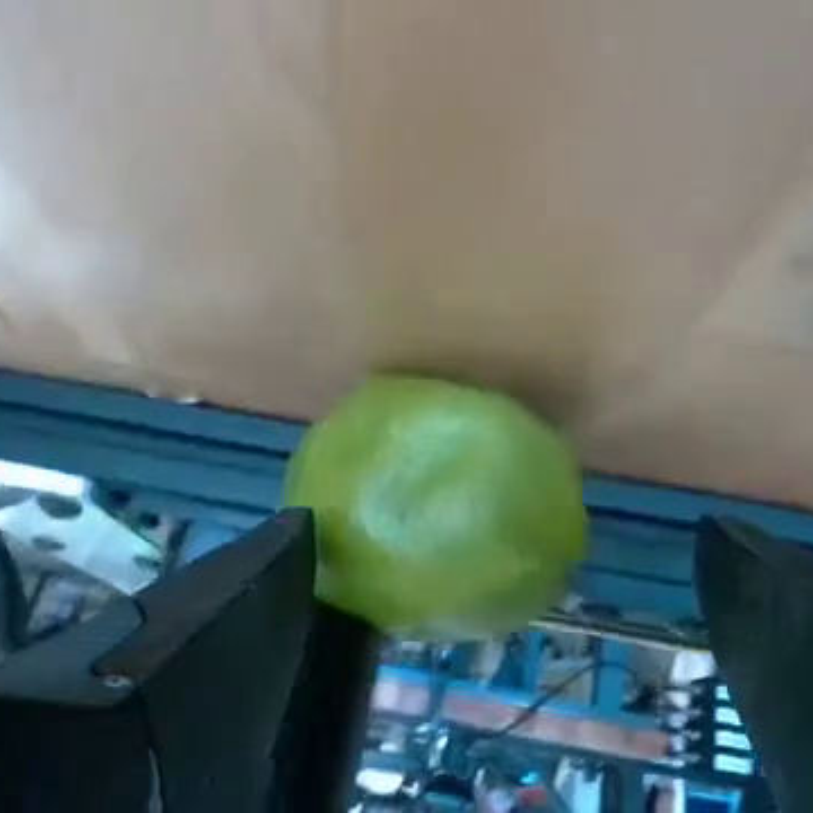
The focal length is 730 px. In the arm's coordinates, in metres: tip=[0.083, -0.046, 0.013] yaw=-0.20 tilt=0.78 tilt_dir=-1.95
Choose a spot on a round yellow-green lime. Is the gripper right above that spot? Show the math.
Round yellow-green lime: at (439, 506)
Going straight down, the gripper lands at: (515, 516)
Error right in the image: about -0.012 m
Error up in the image: about 0.000 m
Image right, in the arm's axes = (cos(yaw), sin(yaw)) = (cos(-0.20), sin(-0.20)) = (0.980, -0.199)
Image up, in the arm's axes = (-sin(yaw), cos(yaw)) = (0.199, 0.980)
Move = error right * image right + error up * image up = -0.012 * (0.980, -0.199) + 0.000 * (0.199, 0.980) = (-0.012, 0.002) m
New position = tip + move = (0.083, -0.046) + (-0.012, 0.002) = (0.071, -0.044) m
Distance to move = sqrt((-0.012)^2 + 0.002^2) = 0.012 m
Lined up (within 0.02 m)? 0.012 < 0.02, so yes
